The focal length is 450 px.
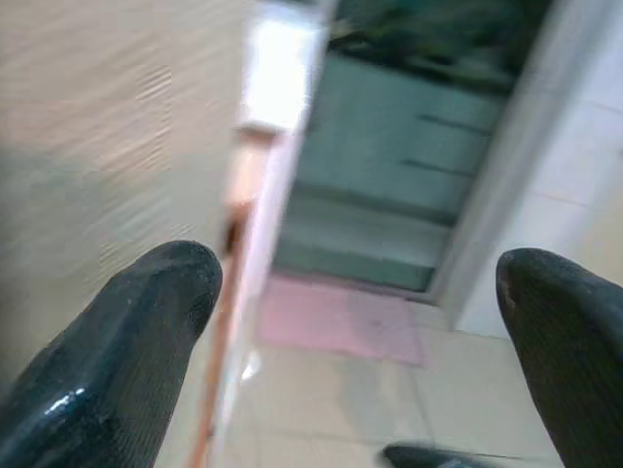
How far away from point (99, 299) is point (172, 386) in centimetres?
2.0

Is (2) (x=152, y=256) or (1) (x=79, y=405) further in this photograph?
(2) (x=152, y=256)

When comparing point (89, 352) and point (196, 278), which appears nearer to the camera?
point (89, 352)

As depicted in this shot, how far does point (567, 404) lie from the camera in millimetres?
73

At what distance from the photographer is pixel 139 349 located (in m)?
0.066

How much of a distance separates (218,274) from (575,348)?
71 millimetres

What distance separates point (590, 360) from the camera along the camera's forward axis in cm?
6.8

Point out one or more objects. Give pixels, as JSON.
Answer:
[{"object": "cloth", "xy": [340, 318]}]

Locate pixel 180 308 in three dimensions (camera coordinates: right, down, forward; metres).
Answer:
(-0.023, 0.013, 0.081)

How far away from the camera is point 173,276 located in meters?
0.082

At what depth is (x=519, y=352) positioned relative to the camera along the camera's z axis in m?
0.091

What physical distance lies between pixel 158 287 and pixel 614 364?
7.1 centimetres

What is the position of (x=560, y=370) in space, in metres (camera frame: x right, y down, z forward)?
(0.042, 0.023, 0.075)

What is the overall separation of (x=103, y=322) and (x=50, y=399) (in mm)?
12

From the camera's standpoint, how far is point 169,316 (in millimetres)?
76

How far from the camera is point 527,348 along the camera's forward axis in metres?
0.087

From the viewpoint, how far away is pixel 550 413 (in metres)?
0.077
